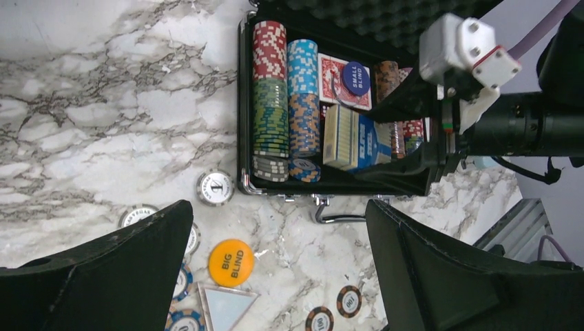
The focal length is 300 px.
Considering the orange round BIG BLIND button and the black case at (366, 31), the one nearest the gripper tips turns out to be the orange round BIG BLIND button.
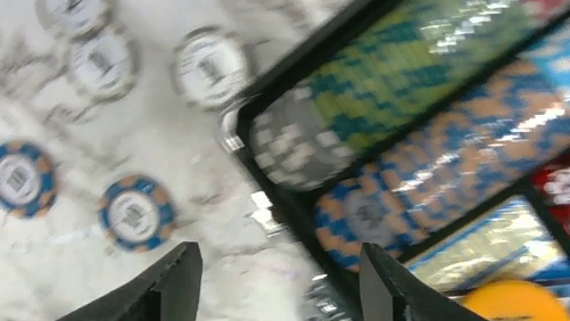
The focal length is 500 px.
Considering the yellow button and the blue chip at (138, 213), the one nearest the gripper tips turns out to be the yellow button.
